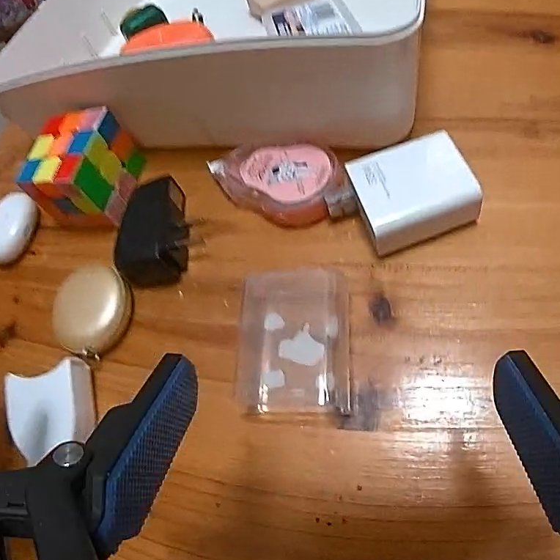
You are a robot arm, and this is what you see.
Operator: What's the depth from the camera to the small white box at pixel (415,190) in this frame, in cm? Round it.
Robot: 21
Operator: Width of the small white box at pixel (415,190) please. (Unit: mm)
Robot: 56
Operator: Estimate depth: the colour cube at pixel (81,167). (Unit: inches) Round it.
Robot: 9
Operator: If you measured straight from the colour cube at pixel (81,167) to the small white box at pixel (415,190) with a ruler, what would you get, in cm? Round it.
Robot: 18
